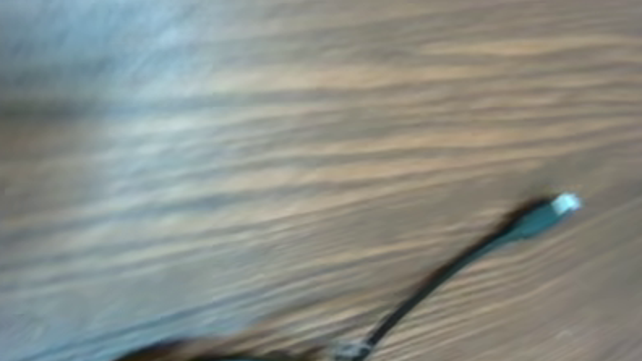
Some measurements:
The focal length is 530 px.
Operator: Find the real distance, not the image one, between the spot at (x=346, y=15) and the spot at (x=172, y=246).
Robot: 94mm or so.
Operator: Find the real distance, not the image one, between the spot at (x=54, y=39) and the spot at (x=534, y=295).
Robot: 216mm or so.
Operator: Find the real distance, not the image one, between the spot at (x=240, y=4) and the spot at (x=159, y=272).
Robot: 85mm or so.
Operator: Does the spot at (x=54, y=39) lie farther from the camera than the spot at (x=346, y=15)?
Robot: no
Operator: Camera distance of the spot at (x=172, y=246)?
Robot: Depth: 160mm.
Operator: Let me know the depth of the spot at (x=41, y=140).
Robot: That's 140mm.
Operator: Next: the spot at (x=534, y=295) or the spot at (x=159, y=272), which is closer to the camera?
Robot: Pretty sure it's the spot at (x=159, y=272).
